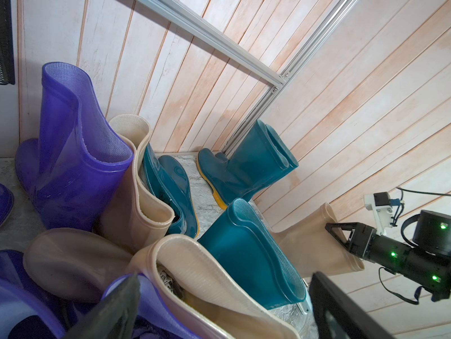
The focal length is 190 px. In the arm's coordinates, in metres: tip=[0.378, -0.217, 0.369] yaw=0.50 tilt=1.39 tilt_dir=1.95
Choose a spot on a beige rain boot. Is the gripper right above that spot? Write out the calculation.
Beige rain boot: at (185, 257)
Where the gripper would land: (181, 311)
Gap right in the picture ≈ 0.001 m
Gap up in the picture ≈ 0.038 m
Picture right, in the arm's axes = (cos(yaw), sin(yaw)) = (cos(0.50), sin(0.50)) = (0.878, 0.479)
Picture up, in the arm's axes = (-sin(yaw), cos(yaw)) = (-0.479, 0.878)
Move = gap right × picture right + gap up × picture up = 0.001 × (0.878, 0.479) + 0.038 × (-0.479, 0.878) = (-0.017, 0.034) m
Target = tip + move = (0.378, -0.217) + (-0.017, 0.034) = (0.361, -0.183) m
Distance to move = √((-0.017)² + 0.034²) = 0.038 m
Lined up (within 0.02 m)? 0.038 ≥ 0.02, so no
